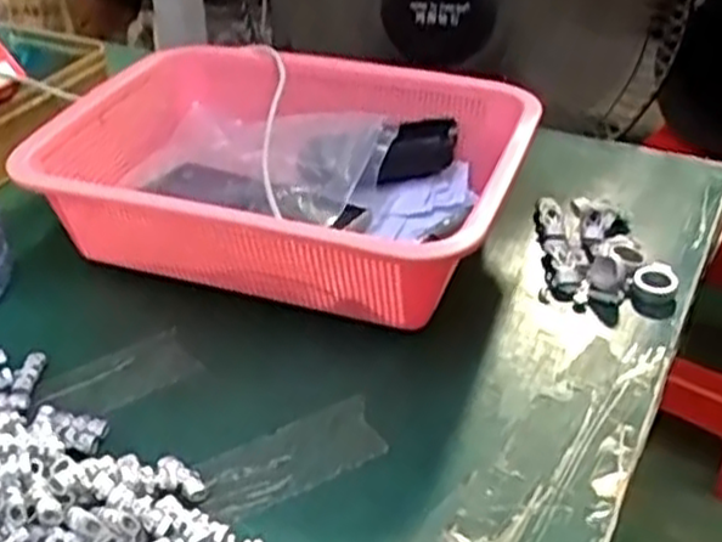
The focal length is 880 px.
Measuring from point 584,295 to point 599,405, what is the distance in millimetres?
88

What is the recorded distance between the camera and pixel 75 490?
388 millimetres

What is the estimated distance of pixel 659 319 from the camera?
0.528m

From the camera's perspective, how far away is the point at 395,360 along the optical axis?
50.5cm

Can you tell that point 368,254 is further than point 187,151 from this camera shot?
No

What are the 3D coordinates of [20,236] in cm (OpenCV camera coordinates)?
(-24.2, -2.5, 61.5)

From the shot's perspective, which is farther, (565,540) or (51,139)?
(51,139)

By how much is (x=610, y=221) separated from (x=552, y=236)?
0.040 meters

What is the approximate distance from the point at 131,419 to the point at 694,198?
16.70 inches

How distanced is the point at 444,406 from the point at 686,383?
0.888 meters

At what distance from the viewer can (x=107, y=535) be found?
37.7 centimetres

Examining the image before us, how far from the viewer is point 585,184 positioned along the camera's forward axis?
666 mm

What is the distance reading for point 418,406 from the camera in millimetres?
474

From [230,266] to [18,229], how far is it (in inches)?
7.86

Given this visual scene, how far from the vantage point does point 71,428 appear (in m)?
0.450

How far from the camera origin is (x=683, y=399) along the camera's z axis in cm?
127.1

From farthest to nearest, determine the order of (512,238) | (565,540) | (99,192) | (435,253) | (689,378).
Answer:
(689,378)
(512,238)
(99,192)
(435,253)
(565,540)

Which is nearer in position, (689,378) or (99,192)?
(99,192)

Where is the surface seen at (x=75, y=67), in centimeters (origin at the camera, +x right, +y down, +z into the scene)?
(-24.0, -17.1, 73.2)

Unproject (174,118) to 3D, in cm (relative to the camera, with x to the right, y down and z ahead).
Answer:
(-13.8, -11.3, 64.7)

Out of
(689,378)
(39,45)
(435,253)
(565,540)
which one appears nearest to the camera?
(565,540)

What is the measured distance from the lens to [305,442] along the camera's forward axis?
1.487 feet

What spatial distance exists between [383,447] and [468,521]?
0.061 m
